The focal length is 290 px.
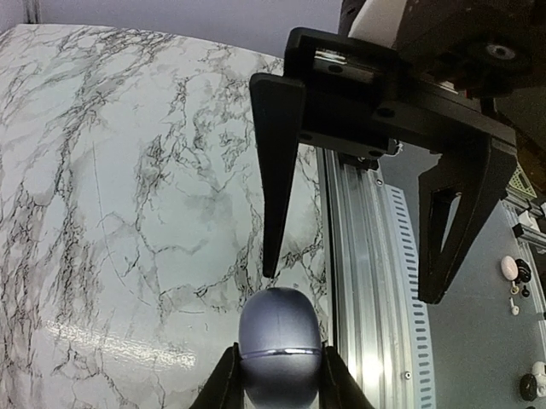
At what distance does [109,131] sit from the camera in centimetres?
31.0

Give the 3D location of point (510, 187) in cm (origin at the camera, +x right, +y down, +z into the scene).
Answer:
(82.0, -8.2, 78.8)

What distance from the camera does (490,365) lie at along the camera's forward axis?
0.307m

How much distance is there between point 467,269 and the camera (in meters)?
0.392

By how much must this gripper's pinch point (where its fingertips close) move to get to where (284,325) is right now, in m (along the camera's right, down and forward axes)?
(0.001, -0.019, -0.013)

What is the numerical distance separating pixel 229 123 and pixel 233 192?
0.387ft

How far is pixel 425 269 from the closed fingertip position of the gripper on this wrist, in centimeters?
8.3

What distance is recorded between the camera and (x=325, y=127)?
0.142m

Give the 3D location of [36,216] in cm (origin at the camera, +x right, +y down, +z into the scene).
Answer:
(-25.0, 0.7, 22.5)

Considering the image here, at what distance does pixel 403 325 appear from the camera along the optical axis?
0.302 m

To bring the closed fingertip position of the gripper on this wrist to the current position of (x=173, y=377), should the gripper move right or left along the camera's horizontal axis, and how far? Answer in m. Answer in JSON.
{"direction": "left", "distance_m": 0.088}

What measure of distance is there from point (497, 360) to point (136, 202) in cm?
54.6

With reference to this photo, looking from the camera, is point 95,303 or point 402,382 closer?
point 95,303

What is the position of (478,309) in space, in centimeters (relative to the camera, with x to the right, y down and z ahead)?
(31.0, 15.4, 35.5)

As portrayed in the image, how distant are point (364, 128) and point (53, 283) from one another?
281mm

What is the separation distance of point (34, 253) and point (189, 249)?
0.162m

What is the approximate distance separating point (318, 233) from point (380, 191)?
0.478ft

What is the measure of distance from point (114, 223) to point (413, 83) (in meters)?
0.275

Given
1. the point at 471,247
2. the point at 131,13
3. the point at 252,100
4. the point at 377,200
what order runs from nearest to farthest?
the point at 252,100 → the point at 377,200 → the point at 471,247 → the point at 131,13

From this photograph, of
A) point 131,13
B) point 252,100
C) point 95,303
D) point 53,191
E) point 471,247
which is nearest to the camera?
point 252,100

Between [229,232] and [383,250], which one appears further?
[383,250]

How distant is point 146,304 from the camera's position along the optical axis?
228 mm

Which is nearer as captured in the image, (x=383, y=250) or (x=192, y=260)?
(x=192, y=260)

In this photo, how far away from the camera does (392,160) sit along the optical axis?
0.467 metres

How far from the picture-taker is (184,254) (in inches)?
10.45

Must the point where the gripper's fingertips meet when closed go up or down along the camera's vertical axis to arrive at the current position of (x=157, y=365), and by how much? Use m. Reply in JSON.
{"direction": "down", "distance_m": 0.077}

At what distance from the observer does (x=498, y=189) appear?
0.321 ft
